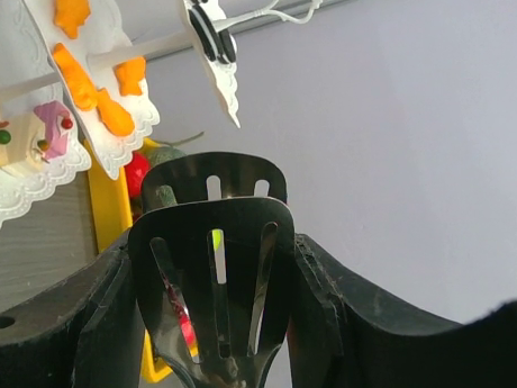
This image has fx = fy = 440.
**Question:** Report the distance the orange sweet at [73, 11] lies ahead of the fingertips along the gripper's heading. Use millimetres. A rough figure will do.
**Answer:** 310 mm

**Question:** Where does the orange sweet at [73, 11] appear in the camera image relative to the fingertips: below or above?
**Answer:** above

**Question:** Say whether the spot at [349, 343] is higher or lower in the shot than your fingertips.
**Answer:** lower

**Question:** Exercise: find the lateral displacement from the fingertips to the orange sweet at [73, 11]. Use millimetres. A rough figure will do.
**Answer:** 139 mm left

